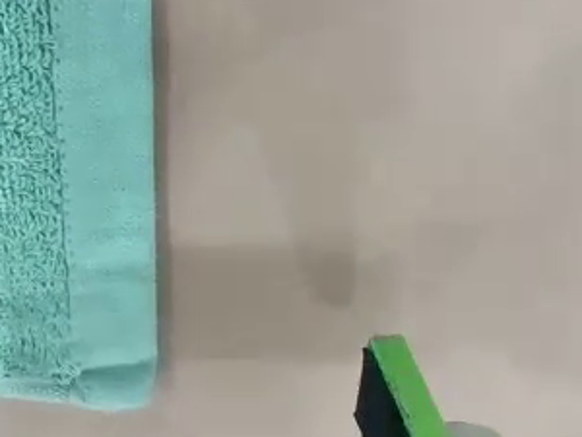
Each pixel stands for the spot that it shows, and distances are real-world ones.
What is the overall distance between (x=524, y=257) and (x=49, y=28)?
117mm

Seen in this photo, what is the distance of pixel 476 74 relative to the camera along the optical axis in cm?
14.1

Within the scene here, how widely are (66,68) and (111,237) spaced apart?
38 mm

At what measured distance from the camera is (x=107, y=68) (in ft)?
0.431

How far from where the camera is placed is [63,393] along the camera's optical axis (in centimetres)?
16.3

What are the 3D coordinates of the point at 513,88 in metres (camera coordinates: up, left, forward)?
(0.027, -0.048, 0.144)

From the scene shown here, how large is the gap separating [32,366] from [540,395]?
13.3 cm

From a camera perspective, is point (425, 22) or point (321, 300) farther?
point (321, 300)

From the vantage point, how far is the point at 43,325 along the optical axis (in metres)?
0.154

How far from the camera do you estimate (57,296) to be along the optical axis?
0.151m

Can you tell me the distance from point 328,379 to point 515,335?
0.048 metres

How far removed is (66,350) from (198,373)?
1.25 inches

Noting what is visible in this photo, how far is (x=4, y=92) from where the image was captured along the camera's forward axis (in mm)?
130

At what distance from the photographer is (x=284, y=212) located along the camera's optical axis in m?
0.149

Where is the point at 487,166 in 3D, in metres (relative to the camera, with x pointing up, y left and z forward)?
(0.011, -0.043, 0.151)

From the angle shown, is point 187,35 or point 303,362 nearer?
point 187,35

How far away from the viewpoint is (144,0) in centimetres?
12.6

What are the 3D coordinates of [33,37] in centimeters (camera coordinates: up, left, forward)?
(3.5, 4.9, 12.7)

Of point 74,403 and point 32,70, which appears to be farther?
point 74,403

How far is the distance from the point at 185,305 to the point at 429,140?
0.211ft

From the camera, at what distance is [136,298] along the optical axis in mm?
154
